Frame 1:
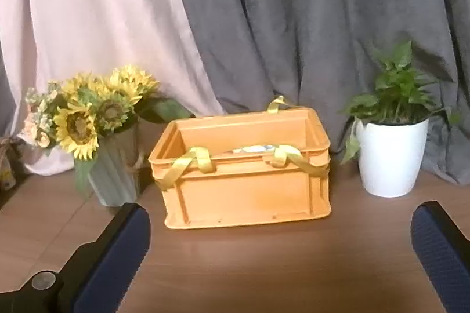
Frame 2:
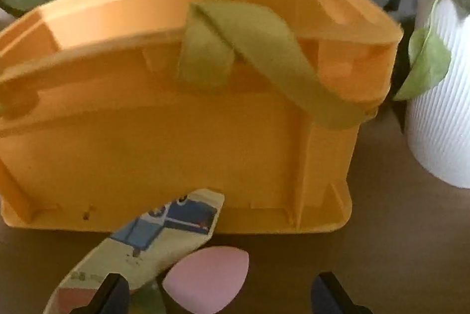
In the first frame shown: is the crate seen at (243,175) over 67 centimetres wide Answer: no
